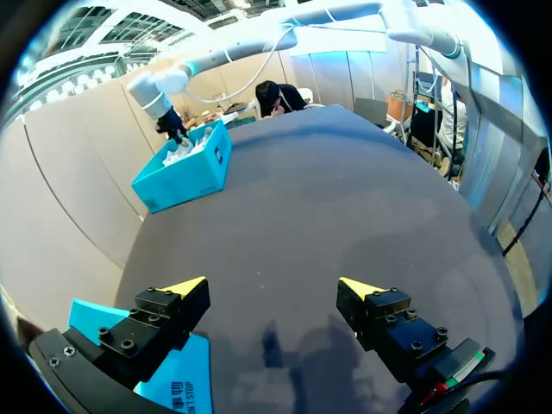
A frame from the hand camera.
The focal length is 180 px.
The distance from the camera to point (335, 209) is 14.8in.
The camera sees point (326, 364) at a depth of 6.9in.
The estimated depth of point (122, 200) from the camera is 58.2in.
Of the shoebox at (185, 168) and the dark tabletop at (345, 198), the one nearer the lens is the dark tabletop.
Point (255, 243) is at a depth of 14.2in.
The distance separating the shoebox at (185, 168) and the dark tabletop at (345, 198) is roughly 16.7in.
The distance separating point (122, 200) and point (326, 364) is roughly 86.2in.
